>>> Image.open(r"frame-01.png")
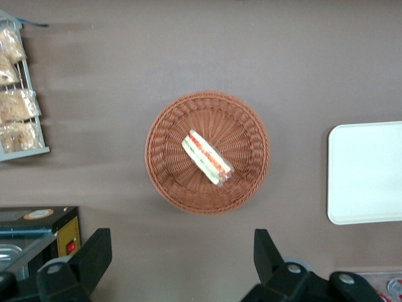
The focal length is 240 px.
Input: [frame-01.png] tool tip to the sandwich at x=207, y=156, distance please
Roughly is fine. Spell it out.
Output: thirty-seven centimetres
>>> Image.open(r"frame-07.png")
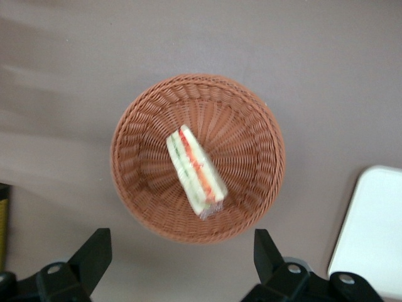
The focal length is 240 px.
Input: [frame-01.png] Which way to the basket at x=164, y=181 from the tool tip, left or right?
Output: left
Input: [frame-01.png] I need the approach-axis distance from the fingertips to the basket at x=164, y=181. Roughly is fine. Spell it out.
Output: forty-three centimetres
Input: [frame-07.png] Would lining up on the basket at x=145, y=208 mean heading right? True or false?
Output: false
